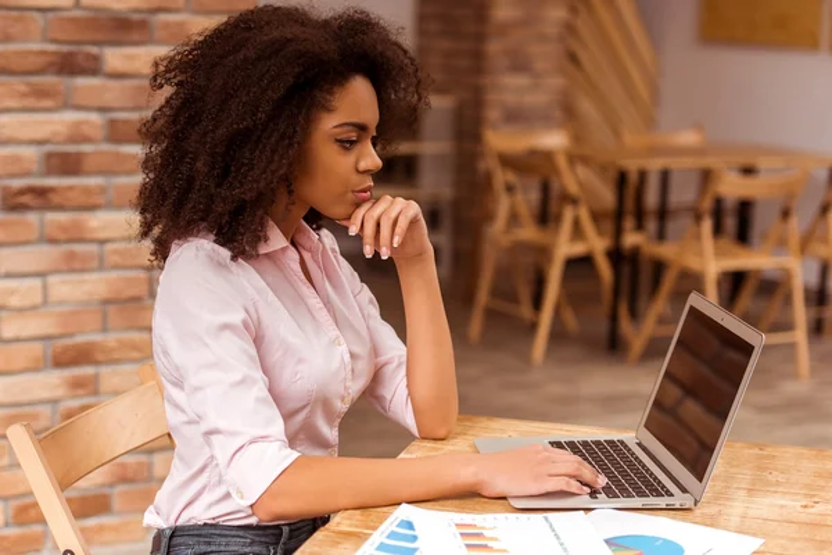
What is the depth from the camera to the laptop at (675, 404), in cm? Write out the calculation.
Edge pixels: (514, 507), (764, 338)
True size across the view ≈ 38.3 cm
Size in pixels = √((764 − 514)² + (507 − 338)²) = 302 px
Focal length ≈ 1920 px
Distance from the camera = focal length × true size ÷ size in pixels = 1920 × 38.3 ÷ 302 = 243.5 cm
